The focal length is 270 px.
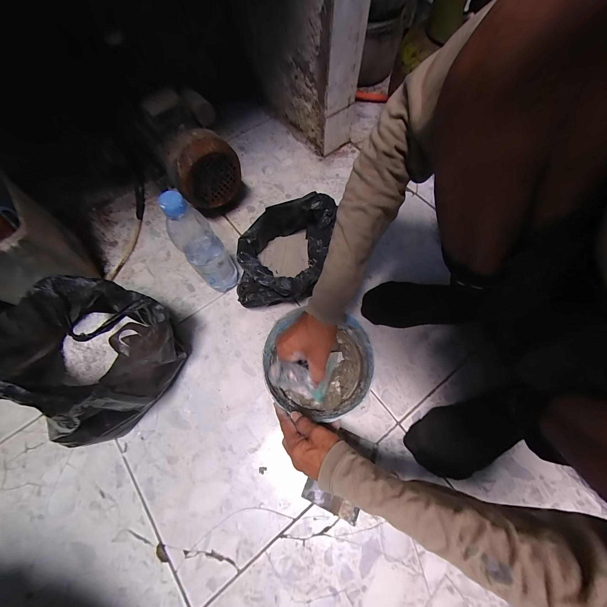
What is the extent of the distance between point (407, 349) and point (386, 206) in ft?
0.951

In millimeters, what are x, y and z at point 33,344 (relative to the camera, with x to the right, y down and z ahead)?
(-426, 65, 426)

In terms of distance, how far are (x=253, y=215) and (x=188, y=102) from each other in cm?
24.1

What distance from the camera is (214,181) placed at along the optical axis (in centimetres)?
53.7

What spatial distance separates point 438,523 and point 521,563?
0.061m

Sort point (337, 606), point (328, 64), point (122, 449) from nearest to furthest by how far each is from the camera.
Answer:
point (337, 606) < point (122, 449) < point (328, 64)

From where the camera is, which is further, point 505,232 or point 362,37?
point 362,37

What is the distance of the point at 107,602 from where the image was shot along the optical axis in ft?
1.255

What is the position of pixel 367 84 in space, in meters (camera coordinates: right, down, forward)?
(0.190, -0.649, 0.800)

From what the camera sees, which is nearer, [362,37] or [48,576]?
[48,576]

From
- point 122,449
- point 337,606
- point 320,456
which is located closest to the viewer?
point 320,456

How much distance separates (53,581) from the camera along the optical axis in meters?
0.391

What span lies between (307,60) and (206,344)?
0.624 meters

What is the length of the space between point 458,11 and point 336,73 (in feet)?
0.747

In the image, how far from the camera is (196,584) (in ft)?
1.282

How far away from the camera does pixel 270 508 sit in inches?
16.67

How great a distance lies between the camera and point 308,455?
34.1cm

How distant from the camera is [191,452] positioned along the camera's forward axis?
45.7cm

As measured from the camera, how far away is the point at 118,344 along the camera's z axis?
363 mm

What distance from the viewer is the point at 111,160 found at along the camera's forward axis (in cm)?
64.0

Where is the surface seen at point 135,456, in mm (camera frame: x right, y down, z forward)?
(-283, 258, 456)

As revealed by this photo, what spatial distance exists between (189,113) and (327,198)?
1.026 ft

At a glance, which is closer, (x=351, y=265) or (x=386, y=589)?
(x=351, y=265)
